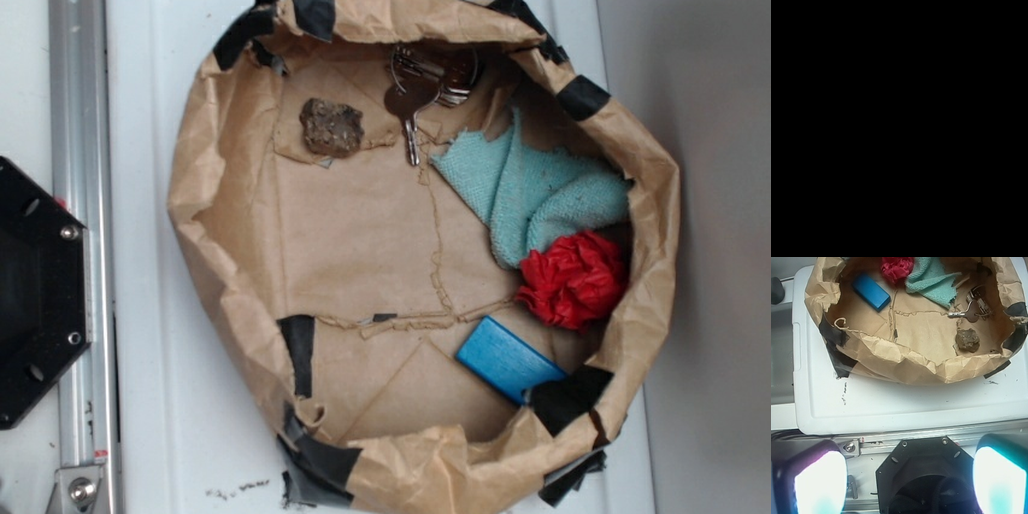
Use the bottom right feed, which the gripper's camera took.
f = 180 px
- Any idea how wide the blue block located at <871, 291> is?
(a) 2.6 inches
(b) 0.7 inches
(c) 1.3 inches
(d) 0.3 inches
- c
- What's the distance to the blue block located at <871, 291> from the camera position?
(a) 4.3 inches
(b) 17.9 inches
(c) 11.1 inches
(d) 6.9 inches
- c
